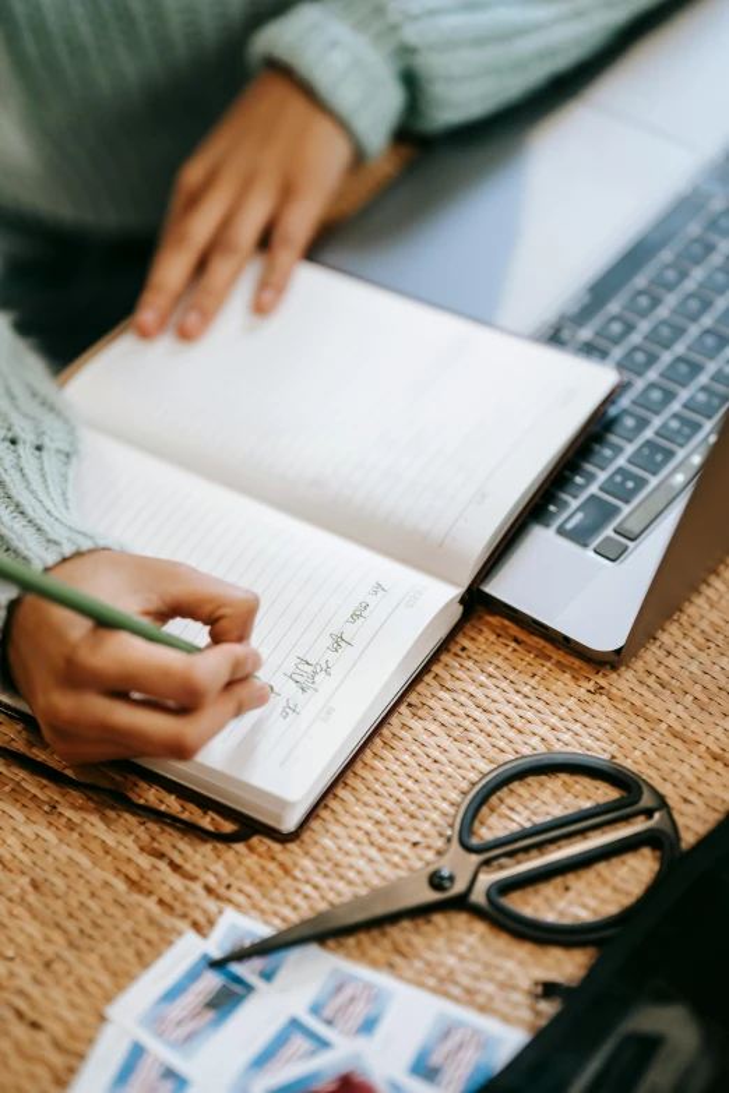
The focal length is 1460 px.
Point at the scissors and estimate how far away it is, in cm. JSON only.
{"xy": [509, 873], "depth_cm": 50.3}
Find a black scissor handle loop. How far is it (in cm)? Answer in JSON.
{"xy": [560, 824], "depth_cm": 51.0}
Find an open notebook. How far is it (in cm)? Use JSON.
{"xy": [326, 499], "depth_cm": 58.0}
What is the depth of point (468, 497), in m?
0.57
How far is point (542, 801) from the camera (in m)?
0.52
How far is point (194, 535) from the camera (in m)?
0.57
